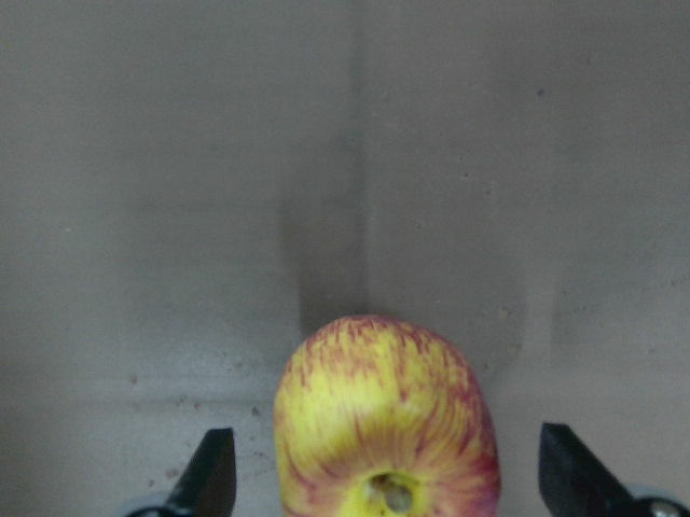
what depth is the point at (165, 267) at
In cm, please. Number only. 17.5
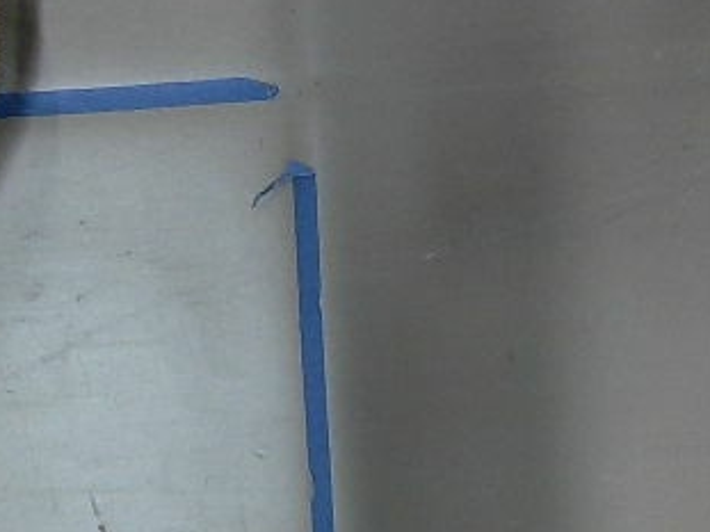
what depth is the point at (482, 42) at
In cm, please. Number only. 44.8
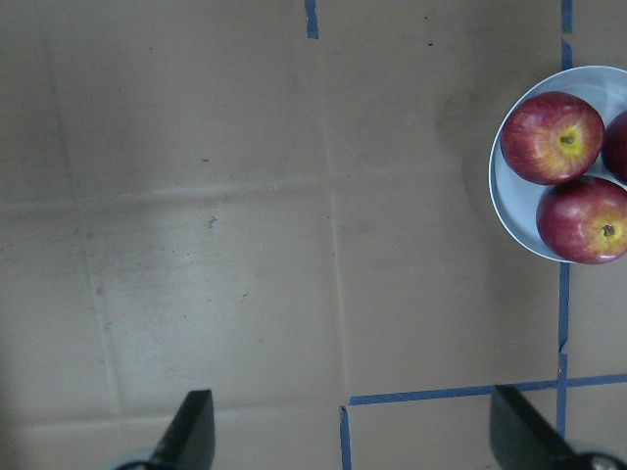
what depth is the point at (302, 115) at
In cm, please. Number only. 43.6
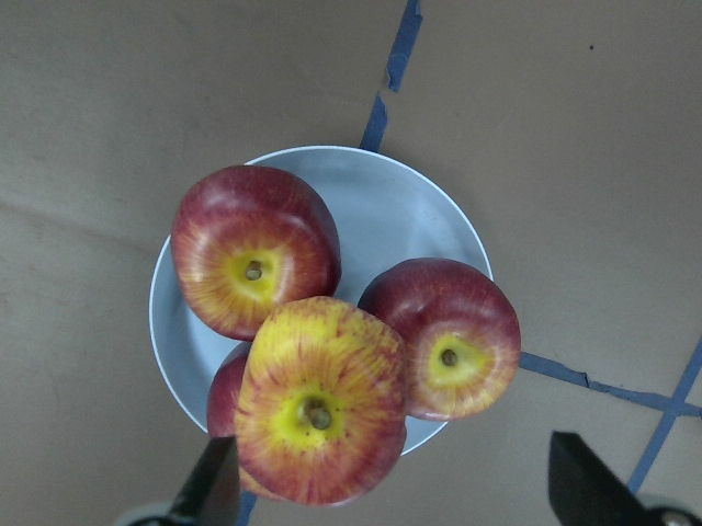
what depth is the point at (205, 83) at
In cm, please. Number only. 25.8
